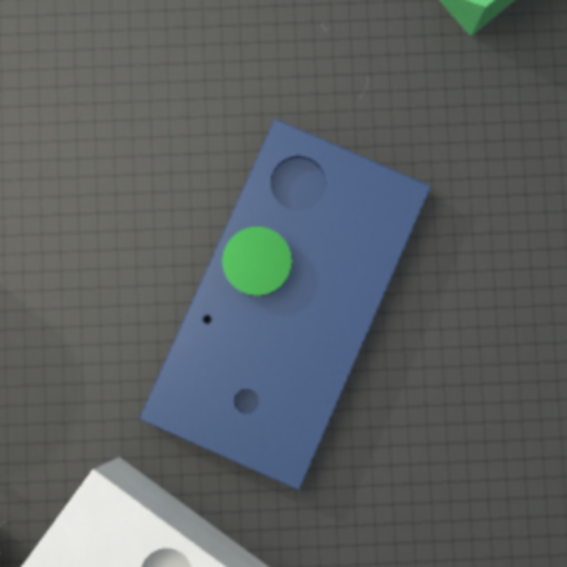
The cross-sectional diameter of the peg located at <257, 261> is 3 cm.
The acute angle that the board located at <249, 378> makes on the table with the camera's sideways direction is 66 deg.
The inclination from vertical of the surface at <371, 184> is 90 deg.
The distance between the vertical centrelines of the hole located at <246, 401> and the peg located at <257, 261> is 7 cm.
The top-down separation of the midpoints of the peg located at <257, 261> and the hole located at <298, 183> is 5 cm.
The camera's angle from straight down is 5 deg.
